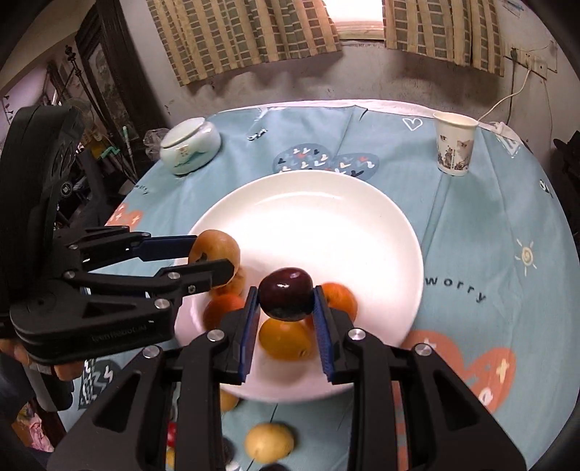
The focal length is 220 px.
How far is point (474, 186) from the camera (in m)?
0.226
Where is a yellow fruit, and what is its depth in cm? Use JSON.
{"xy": [285, 341], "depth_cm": 15.1}
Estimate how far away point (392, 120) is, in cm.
35.7
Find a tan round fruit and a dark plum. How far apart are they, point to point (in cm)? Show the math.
Tan round fruit: pixel (228, 401), depth ~ 14.0 cm
Dark plum: pixel (285, 293), depth ~ 10.4 cm
Gap across the image ~ 11.6 cm
Depth gap = 14.0 - 10.4 = 3.6 cm
Straight-line distance = sqrt(gap across the image**2 + depth gap**2) = sqrt(11.6**2 + 3.6**2) = 12.1 cm
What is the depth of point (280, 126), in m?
0.431
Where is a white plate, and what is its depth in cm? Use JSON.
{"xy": [331, 224], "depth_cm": 24.6}
